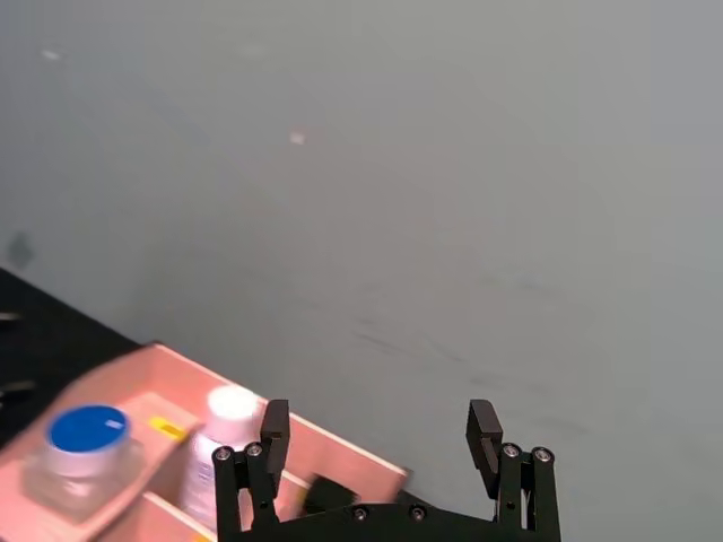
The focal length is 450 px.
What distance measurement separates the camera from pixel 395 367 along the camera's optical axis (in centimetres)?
52.8

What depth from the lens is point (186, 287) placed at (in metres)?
0.628

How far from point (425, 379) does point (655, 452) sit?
0.782 feet

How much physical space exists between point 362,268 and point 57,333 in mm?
468

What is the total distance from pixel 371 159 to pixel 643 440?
0.404 metres

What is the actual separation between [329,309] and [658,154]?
14.71 inches

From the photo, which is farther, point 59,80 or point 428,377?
point 59,80

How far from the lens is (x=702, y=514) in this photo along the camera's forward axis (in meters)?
0.433

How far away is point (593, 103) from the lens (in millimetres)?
406

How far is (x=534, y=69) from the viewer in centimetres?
42.0

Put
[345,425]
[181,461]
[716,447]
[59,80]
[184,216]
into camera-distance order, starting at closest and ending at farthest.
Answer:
[181,461] → [716,447] → [345,425] → [184,216] → [59,80]

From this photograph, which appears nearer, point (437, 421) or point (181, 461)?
point (181, 461)

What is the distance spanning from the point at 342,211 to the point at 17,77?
22.97 inches

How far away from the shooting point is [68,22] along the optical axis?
0.625m

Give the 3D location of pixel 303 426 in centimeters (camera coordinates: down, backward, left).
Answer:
(13.6, -39.0, 4.8)

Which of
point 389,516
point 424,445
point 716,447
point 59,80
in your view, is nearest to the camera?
point 389,516

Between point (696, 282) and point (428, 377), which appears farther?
point (428, 377)

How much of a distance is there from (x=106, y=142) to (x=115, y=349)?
0.301m

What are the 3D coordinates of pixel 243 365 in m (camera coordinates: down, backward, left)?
(0.130, -0.613, 0.159)

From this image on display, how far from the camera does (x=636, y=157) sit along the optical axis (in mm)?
401

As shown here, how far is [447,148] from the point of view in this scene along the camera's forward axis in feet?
1.517

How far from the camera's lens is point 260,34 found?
51.9cm

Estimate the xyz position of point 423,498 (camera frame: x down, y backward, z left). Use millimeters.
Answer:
(280, -545, -80)
